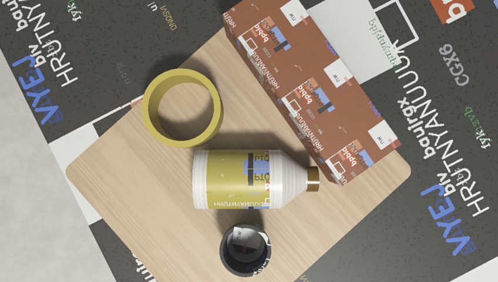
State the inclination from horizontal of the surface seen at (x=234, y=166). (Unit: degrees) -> 27°
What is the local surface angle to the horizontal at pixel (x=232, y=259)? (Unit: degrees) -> 84°
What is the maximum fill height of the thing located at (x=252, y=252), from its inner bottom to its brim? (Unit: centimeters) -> 5.8 cm
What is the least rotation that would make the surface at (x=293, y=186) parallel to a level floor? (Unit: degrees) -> 41°
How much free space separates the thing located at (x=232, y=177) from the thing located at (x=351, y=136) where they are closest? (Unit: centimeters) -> 0.5 cm
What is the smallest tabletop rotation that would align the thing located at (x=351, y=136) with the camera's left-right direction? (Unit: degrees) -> 55°
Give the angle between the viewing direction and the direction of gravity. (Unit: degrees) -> 2°
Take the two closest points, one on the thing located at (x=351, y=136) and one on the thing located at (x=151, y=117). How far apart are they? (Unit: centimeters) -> 5.0 cm
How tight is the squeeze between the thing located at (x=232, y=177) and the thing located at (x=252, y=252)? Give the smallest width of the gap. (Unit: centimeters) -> 1.5 cm
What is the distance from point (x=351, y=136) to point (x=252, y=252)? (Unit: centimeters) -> 19.2 cm
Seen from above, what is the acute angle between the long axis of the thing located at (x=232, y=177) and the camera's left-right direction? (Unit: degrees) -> 0°
